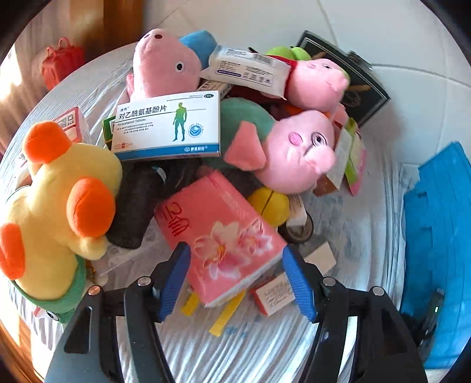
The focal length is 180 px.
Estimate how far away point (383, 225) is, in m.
0.326
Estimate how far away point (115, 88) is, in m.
0.260
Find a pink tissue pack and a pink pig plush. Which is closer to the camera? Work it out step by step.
Pink tissue pack: at (224, 233), depth: about 15.2 cm
Pink pig plush: at (294, 153), depth: about 17.8 cm
Comparison: 15.2 < 17.8
Closer to the camera: pink tissue pack
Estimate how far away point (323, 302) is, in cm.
6.2
